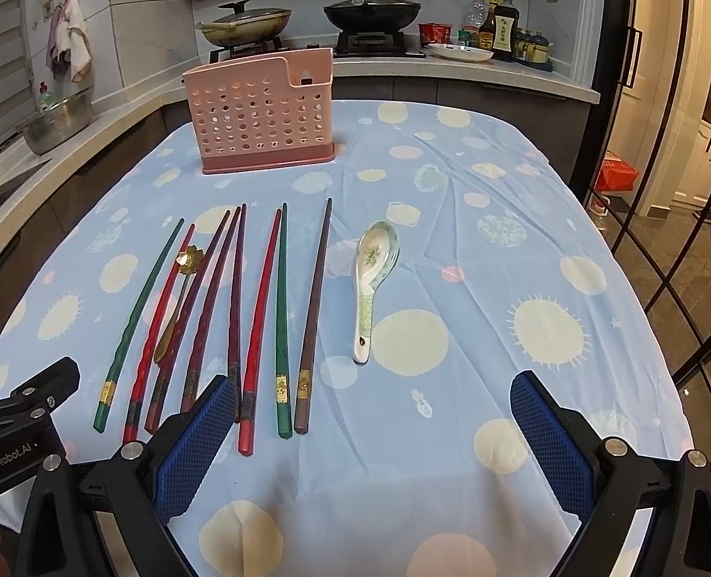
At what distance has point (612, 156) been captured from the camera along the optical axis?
107.4 centimetres

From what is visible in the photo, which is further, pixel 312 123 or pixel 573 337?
pixel 312 123

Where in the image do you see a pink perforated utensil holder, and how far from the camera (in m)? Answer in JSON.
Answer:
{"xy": [263, 114], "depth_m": 0.358}

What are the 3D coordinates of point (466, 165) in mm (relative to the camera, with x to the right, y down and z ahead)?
(144, -161, 403)

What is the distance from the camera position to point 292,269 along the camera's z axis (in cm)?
27.2

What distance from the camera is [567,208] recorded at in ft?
1.097

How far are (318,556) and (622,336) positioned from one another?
267mm

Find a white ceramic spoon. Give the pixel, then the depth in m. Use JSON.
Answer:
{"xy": [371, 278], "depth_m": 0.255}

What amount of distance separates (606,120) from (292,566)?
4.165 ft

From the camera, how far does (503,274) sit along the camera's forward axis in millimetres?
261

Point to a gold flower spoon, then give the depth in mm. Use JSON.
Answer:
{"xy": [177, 300], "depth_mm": 252}

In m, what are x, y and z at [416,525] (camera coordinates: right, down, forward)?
(0.029, 0.121, 0.139)

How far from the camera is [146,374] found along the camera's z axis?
0.202 m

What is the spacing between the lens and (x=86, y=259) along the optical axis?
299mm

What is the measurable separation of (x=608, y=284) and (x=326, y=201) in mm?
294

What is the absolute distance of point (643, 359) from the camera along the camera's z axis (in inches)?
7.53

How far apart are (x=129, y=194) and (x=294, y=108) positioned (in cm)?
26.9

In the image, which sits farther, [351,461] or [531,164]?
[531,164]

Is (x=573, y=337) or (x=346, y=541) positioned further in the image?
(x=573, y=337)

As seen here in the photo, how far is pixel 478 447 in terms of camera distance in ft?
0.545
